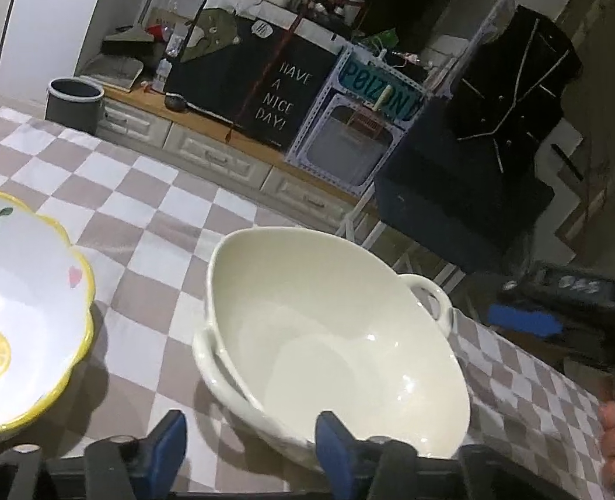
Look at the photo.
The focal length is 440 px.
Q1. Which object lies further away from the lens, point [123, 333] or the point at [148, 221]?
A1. point at [148, 221]

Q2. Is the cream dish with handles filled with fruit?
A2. No, it is empty.

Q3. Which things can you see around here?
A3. I can see two bowls, a checkered tablecloth, a grey bin, a black sign with white lettering, cabinet drawers and a dark garment with pale trim.

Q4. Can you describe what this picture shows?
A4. A gripper's camera looks over a checkered tabletop holding a cream two-handled bowl and a yellow-rimmed bowl, with a cluttered cabinet and a dark garment in the background.

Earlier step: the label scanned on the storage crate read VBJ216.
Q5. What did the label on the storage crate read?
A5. It read VBJ216.

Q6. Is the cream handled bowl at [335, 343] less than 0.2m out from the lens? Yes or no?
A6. No.

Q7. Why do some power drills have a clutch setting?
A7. It limits the turning force so screws aren't overdriven or stripped.

